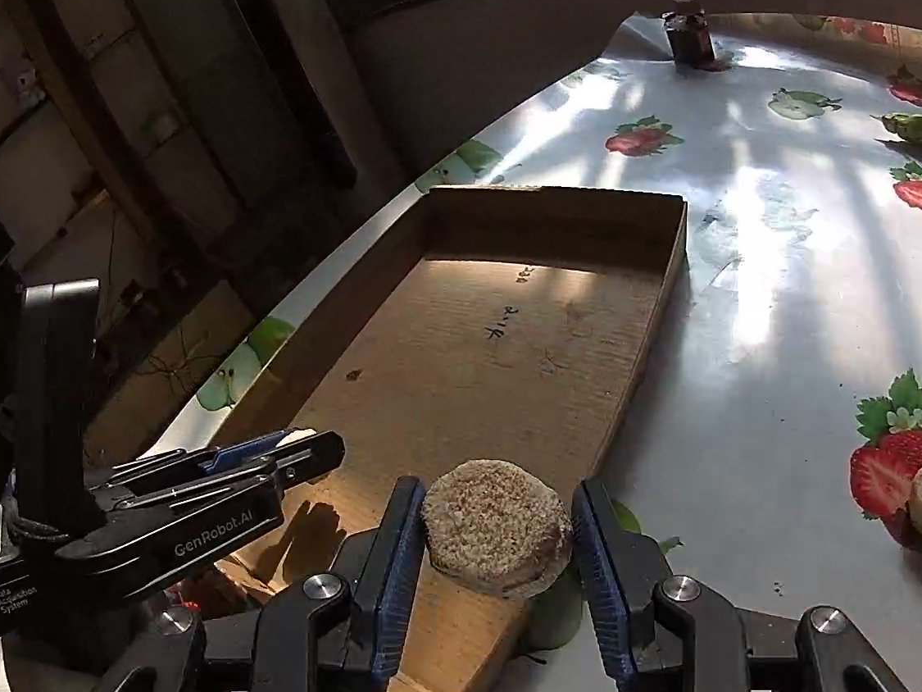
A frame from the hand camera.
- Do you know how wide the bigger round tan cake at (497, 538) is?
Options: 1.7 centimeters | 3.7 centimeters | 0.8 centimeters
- 3.7 centimeters
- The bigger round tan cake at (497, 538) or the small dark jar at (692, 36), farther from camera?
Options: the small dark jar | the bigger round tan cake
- the small dark jar
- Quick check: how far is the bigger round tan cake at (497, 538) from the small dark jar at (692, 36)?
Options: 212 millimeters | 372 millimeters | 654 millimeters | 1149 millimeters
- 654 millimeters
